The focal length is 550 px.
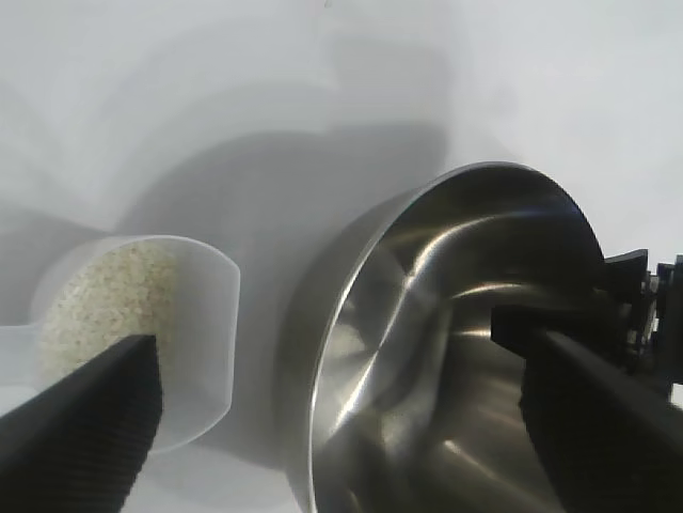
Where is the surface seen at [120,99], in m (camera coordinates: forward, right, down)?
(0.257, -0.106, -0.066)

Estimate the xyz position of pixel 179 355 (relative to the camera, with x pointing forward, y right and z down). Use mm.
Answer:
(262, -80, 53)

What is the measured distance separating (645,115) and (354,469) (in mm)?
428

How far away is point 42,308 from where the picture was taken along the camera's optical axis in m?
0.237

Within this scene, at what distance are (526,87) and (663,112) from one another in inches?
8.34

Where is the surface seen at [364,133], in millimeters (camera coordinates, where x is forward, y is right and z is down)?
(342, 10, -68)

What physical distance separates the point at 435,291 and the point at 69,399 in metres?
0.282

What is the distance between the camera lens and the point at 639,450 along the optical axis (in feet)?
0.255

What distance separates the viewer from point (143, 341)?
0.114 meters

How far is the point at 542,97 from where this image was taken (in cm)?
44.5

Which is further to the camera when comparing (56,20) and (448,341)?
(448,341)

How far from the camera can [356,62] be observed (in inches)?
13.32

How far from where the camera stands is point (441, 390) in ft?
1.166

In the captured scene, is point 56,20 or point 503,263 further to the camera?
point 503,263

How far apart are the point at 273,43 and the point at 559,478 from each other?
10.46 inches

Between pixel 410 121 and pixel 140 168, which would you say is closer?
pixel 140 168

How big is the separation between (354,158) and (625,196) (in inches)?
11.78

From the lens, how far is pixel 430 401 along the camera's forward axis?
354mm

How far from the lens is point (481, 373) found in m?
0.351

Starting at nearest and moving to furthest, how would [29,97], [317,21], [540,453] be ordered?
1. [540,453]
2. [29,97]
3. [317,21]

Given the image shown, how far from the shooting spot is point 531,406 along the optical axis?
11.5cm

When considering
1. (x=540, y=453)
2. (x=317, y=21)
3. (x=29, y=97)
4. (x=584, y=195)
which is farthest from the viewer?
(x=584, y=195)

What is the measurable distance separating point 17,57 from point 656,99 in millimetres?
544
